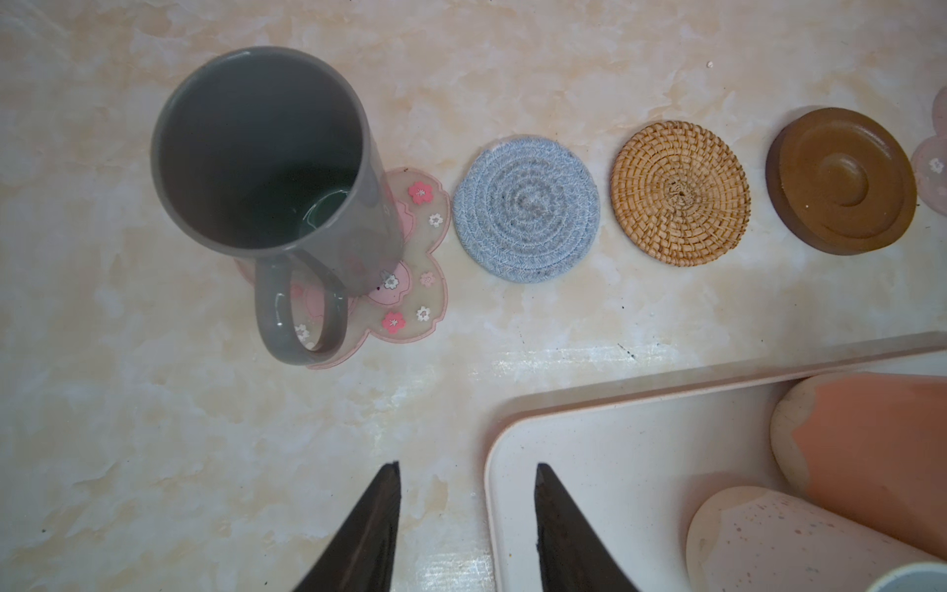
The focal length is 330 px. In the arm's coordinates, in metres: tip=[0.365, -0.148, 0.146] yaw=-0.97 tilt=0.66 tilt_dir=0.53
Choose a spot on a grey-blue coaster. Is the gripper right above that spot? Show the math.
Grey-blue coaster: at (528, 194)
Going straight down, the gripper lands at: (457, 408)
Gap right in the image ≈ 0.052 m
Gap up in the image ≈ 0.144 m
Image right, in the arm's axes = (cos(yaw), sin(yaw)) = (cos(-0.97), sin(-0.97)) = (0.565, -0.825)
Image up, in the arm's axes = (-sin(yaw), cos(yaw)) = (0.825, 0.565)
Move = gap right × image right + gap up × image up = 0.052 × (0.565, -0.825) + 0.144 × (0.825, 0.565) = (0.148, 0.038) m
Target = tip + move = (0.365, -0.148) + (0.148, 0.038) = (0.513, -0.110) m
Length of the move = √(0.148² + 0.038²) = 0.153 m
Lined up (within 0.02 m)? 0.153 ≥ 0.02, so no
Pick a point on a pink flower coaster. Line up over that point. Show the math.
Pink flower coaster: at (399, 313)
Going straight down, the gripper lands at: (457, 408)
Gap right in the image ≈ -0.040 m
Gap up in the image ≈ 0.060 m
Image right, in the arm's axes = (cos(yaw), sin(yaw)) = (cos(-0.97), sin(-0.97)) = (0.565, -0.825)
Image up, in the arm's axes = (-sin(yaw), cos(yaw)) = (0.825, 0.565)
Move = gap right × image right + gap up × image up = -0.040 × (0.565, -0.825) + 0.060 × (0.825, 0.565) = (0.027, 0.067) m
Target = tip + move = (0.365, -0.148) + (0.027, 0.067) = (0.392, -0.081) m
Length of the move = √(0.027² + 0.067²) = 0.072 m
Lined up before the move (within 0.02 m)? 0.072 ≥ 0.02, so no
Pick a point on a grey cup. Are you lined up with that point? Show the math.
Grey cup: at (268, 171)
Going straight down, the gripper lands at: (457, 408)
Gap right in the image ≈ -0.105 m
Gap up in the image ≈ 0.125 m
Image right, in the arm's axes = (cos(yaw), sin(yaw)) = (cos(-0.97), sin(-0.97)) = (0.565, -0.825)
Image up, in the arm's axes = (-sin(yaw), cos(yaw)) = (0.825, 0.565)
Move = gap right × image right + gap up × image up = -0.105 × (0.565, -0.825) + 0.125 × (0.825, 0.565) = (0.044, 0.157) m
Target = tip + move = (0.365, -0.148) + (0.044, 0.157) = (0.409, 0.009) m
Length of the move = √(0.044² + 0.157²) = 0.163 m
Lined up (within 0.02 m)? 0.163 ≥ 0.02, so no
